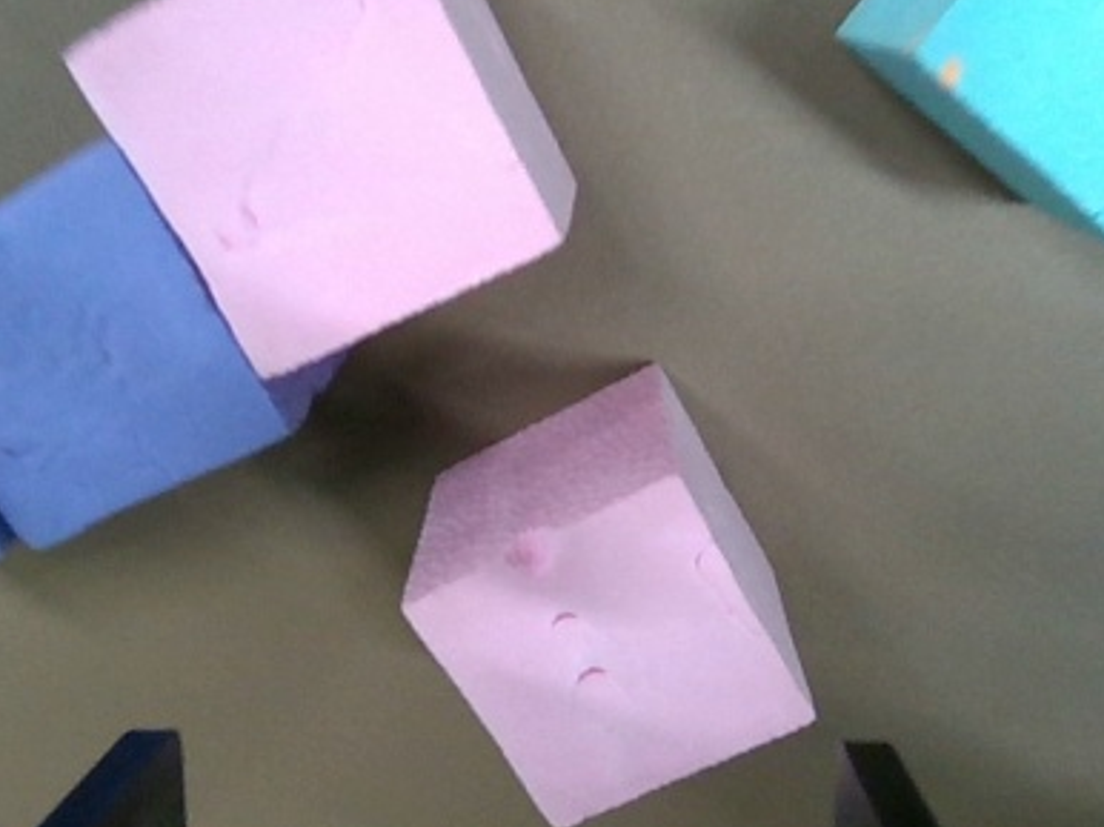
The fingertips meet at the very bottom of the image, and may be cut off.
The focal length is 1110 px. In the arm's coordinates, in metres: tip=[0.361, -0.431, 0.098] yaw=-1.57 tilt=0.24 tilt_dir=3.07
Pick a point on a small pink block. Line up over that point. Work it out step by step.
Small pink block: at (593, 596)
Where the gripper would land: (530, 621)
Gap right in the image ~ 0.012 m
Gap up in the image ~ 0.005 m
Image right, in the arm's axes = (cos(yaw), sin(yaw)) = (cos(-1.57), sin(-1.57)) = (0.001, -1.000)
Image up, in the arm's axes = (-sin(yaw), cos(yaw)) = (1.000, 0.001)
Move = gap right * image right + gap up * image up = 0.012 * (0.001, -1.000) + 0.005 * (1.000, 0.001) = (0.005, -0.012) m
Target = tip + move = (0.361, -0.431) + (0.005, -0.012) = (0.366, -0.443) m
Length of the move = sqrt(0.005**2 + (-0.012)**2) = 0.013 m
Lined up before the move (within 0.02 m)? 0.013 < 0.02, so yes
